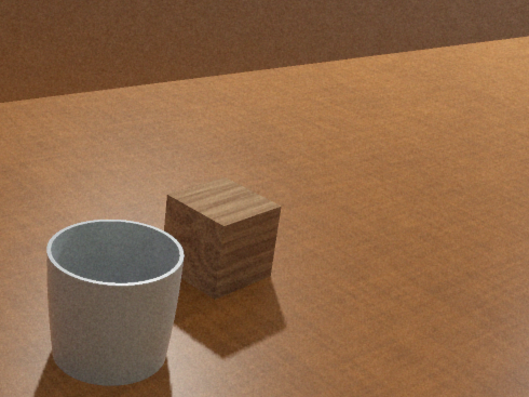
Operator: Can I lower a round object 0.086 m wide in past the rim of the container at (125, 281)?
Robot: no
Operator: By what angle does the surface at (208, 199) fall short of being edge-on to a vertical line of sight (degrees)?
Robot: 90°
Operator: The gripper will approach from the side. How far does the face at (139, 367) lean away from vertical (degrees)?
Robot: 6°
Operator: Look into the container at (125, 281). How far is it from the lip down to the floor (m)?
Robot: 0.035 m
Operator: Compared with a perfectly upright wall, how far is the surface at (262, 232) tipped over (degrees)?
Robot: 0°
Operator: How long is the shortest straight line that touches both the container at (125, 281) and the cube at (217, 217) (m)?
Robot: 0.030 m
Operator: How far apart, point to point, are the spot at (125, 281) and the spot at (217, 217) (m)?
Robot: 0.042 m
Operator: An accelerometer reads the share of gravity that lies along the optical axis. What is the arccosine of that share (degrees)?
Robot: 65°
